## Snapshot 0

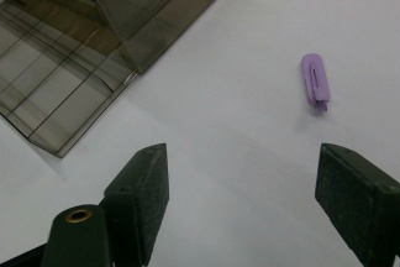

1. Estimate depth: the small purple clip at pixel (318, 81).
7.4 inches from the camera.
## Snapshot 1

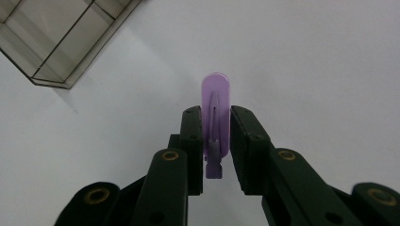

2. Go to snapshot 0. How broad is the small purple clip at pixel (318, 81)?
0.6 inches wide.
